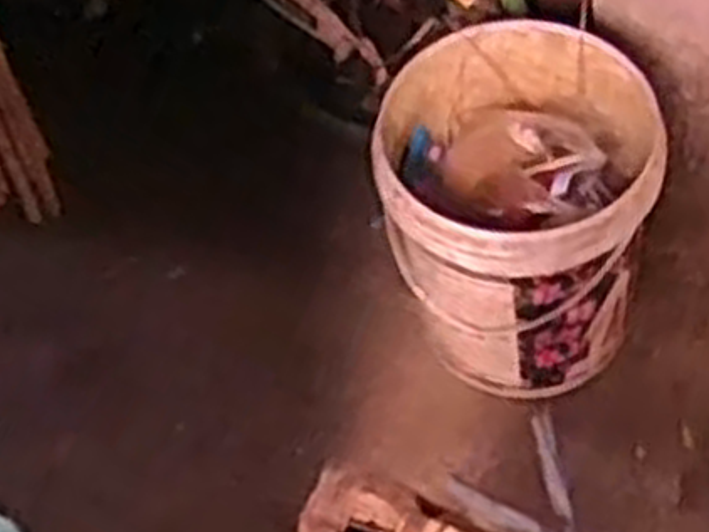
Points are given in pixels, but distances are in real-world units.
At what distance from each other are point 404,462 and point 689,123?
588 mm

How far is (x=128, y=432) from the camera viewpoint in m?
1.73

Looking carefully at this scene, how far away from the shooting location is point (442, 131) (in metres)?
1.58

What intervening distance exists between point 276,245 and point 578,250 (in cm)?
58.0

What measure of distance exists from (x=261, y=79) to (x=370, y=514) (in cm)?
122.8

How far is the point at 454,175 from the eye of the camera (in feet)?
4.99

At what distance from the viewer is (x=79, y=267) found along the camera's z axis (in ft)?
6.09

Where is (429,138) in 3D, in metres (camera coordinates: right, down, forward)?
(0.088, -0.150, 1.580)

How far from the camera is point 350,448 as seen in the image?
176.8 cm

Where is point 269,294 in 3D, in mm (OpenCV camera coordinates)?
(-110, 37, 1819)

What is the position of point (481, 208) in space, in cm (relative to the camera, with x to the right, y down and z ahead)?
(13.6, -6.1, 143.9)

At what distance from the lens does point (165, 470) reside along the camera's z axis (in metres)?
1.74

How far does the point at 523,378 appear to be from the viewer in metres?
1.58

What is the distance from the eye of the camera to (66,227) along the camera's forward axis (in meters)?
1.91

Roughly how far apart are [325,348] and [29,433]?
377 millimetres

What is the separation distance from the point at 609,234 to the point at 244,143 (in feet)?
2.10

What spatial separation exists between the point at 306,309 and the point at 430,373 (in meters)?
0.18

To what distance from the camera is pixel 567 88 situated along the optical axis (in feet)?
5.06
